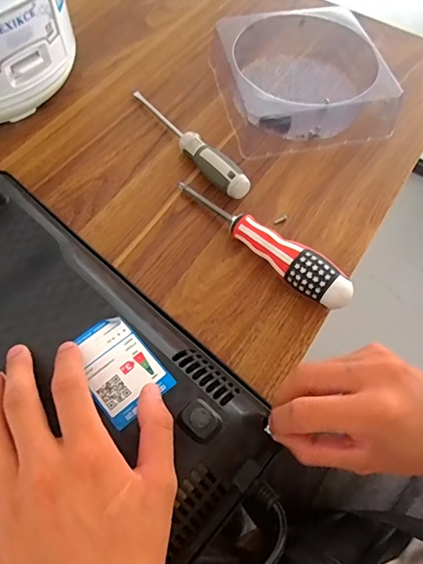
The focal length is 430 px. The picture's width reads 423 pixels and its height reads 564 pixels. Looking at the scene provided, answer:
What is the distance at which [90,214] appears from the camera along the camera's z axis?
1.297 feet

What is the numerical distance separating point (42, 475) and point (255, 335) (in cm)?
18.9

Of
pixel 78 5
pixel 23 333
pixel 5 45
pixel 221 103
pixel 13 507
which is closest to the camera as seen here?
pixel 13 507

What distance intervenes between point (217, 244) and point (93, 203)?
123mm

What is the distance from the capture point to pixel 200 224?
0.398 metres

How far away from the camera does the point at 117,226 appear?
390 mm

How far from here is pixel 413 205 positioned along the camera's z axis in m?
1.365

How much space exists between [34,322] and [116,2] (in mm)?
485

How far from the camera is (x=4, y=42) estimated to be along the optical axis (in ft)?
1.208

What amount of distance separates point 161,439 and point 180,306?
13.7 cm

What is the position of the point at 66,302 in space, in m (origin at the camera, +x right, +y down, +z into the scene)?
(-0.100, 0.014, 0.295)

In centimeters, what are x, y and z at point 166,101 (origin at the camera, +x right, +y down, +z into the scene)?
(-5.1, -20.2, 48.0)

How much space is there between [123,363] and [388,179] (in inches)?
12.93

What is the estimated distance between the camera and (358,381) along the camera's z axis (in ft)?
0.800

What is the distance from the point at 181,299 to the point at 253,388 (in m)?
0.094

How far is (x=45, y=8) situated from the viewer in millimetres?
386

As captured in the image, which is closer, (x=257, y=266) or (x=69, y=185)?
(x=257, y=266)

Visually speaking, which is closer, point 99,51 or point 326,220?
point 326,220

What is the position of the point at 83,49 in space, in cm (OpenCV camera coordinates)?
(-15.4, -28.0, 51.5)

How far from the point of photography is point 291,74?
1.669ft

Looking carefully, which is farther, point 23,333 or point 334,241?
point 334,241

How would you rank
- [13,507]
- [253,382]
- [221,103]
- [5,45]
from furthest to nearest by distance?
[221,103] > [5,45] > [253,382] > [13,507]

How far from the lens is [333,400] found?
0.238m
